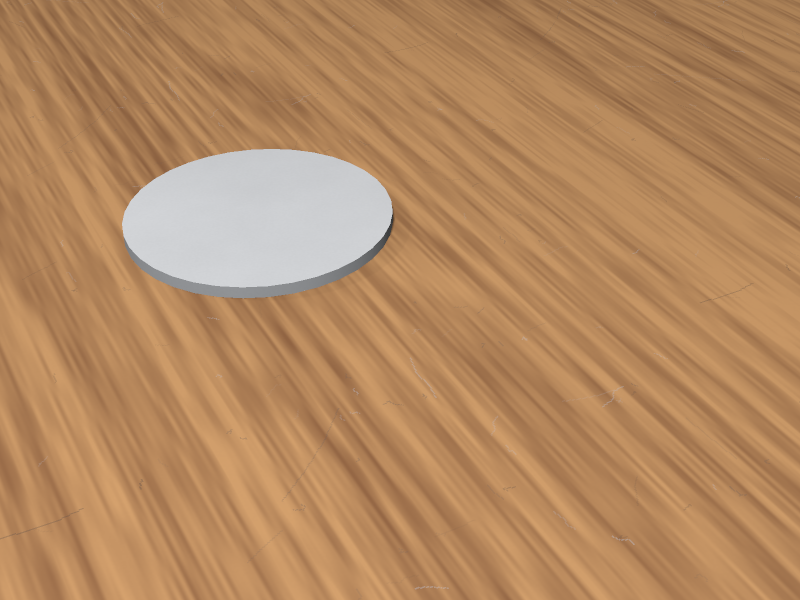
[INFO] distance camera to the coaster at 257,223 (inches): 16.3
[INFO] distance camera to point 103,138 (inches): 18.6
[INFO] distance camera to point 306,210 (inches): 16.6
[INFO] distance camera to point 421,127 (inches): 18.8
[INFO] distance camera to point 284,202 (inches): 16.7
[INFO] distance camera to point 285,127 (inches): 18.9
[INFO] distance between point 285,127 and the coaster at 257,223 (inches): 3.0
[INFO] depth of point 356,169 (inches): 17.5
